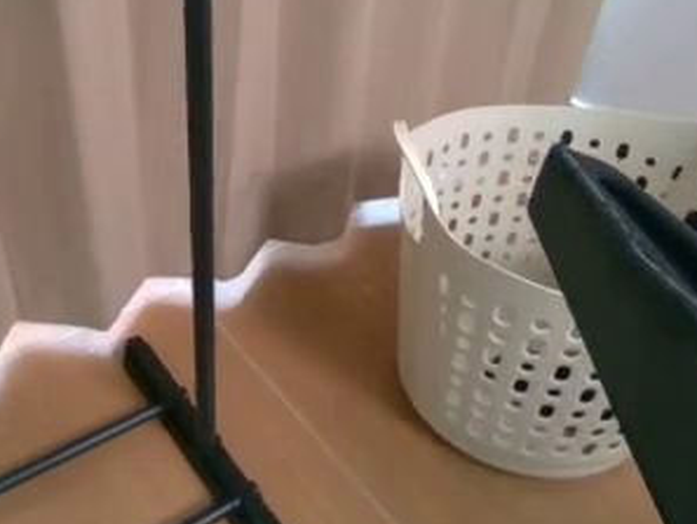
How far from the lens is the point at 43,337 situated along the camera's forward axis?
1032 mm

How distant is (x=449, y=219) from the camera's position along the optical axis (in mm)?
1100

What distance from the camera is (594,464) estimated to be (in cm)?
95.0

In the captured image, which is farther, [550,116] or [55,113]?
[550,116]

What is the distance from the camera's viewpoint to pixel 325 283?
3.984 feet

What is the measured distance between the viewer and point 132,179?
3.203 feet

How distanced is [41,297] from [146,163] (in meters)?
0.229

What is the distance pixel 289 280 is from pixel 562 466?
0.467m

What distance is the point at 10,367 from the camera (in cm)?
99.9

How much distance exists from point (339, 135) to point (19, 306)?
1.671ft

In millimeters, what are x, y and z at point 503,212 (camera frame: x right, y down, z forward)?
(207, -71, 1125)

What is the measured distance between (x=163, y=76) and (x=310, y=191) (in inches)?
12.75

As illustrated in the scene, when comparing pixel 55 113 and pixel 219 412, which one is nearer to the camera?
pixel 55 113

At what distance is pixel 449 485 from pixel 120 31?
26.00 inches

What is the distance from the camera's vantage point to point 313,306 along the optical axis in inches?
45.99

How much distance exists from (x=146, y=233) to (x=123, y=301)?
0.334 feet

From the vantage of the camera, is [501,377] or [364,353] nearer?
[501,377]

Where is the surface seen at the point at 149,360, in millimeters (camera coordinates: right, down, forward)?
(-267, 132, 1003)

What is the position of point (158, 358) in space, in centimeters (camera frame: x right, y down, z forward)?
(-25.6, 12.9, 100.9)

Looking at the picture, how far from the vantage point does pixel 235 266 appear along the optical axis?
1.142 meters

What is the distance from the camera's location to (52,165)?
2.789ft
